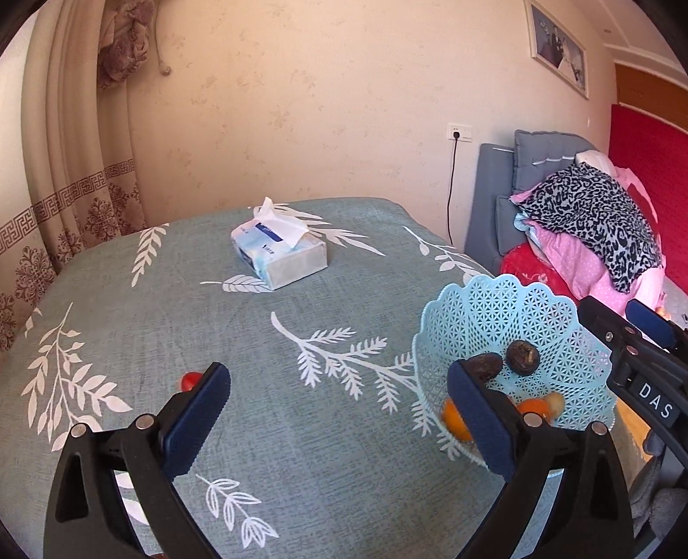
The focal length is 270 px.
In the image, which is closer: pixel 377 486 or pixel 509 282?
pixel 377 486

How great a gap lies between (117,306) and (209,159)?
2.775 feet

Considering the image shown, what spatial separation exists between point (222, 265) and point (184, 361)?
0.185 metres

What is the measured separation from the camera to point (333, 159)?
1.114m

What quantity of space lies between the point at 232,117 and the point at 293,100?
257mm

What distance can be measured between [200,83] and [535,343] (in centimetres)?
123.9

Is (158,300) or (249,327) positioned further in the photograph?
(158,300)

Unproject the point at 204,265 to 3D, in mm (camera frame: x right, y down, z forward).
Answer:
(-216, -22, 385)

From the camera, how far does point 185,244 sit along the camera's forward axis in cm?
41.4

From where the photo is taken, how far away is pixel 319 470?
6.57 inches

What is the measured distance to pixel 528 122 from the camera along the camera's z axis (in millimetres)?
1312

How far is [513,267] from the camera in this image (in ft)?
4.116

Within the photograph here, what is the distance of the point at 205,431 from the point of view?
7.6cm

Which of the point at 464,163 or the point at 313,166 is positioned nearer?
the point at 313,166

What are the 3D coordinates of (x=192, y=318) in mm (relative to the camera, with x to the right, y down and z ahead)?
(-182, 46, 290)

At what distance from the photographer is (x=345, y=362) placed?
0.254 m

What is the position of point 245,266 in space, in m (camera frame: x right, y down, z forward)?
(-0.147, -0.019, 0.391)

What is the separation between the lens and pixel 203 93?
777mm

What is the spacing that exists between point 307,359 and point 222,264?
0.228 m

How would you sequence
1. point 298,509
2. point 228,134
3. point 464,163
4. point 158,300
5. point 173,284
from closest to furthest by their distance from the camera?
point 298,509
point 158,300
point 173,284
point 228,134
point 464,163

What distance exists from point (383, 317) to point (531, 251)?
131.5 cm

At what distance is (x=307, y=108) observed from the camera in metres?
0.958

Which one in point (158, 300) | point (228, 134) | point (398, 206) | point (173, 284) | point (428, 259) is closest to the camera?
point (158, 300)
